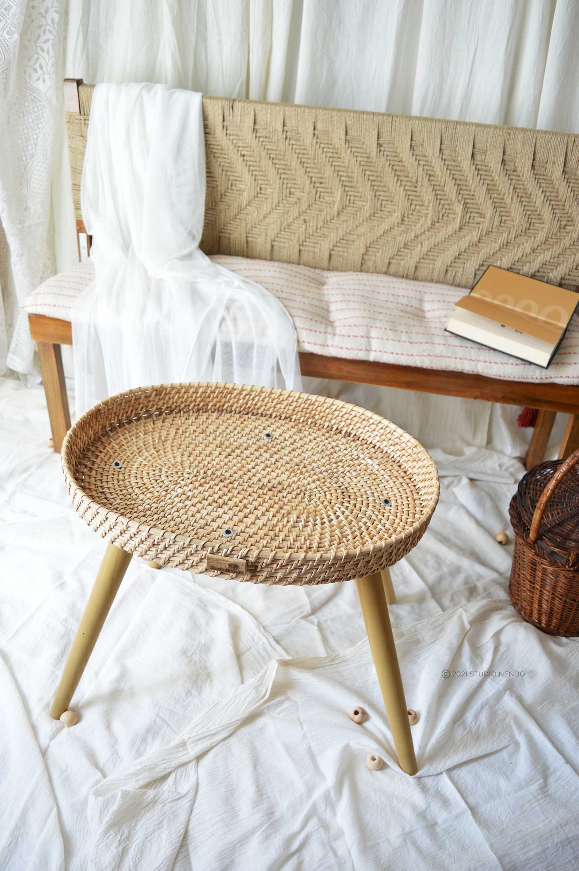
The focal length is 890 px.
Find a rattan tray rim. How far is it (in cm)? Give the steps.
Location: (233, 549)
Edges: (63, 467), (434, 507)
Apparent size = √((434 − 63)² + (507 − 467)²) = 373 px
Real size ≈ 53.2 cm
Depth = focal length × real size / apparent size = 890 × 53.2 / 373 = 126.9 cm
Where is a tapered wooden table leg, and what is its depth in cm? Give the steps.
Location: (388, 666)
Edges: (368, 576), (410, 772)
Apparent size = √((410 − 368)² + (772 − 576)²) = 200 px
Real size ≈ 31.6 cm
Depth = focal length × real size / apparent size = 890 × 31.6 / 200 = 140.6 cm
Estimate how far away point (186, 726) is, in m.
1.513
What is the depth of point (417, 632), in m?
1.716
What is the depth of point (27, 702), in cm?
152.4
